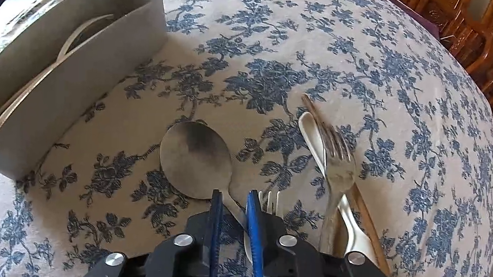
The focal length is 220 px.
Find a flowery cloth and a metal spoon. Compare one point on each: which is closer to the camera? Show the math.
Flowery cloth: pixel (266, 24), depth ≈ 21.6 cm
Metal spoon: pixel (195, 157), depth ≈ 14.1 cm
Depths: 14.1 < 21.6
Closer to the camera: metal spoon
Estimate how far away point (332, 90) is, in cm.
18.2
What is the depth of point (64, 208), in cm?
11.9
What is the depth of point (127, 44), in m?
0.148
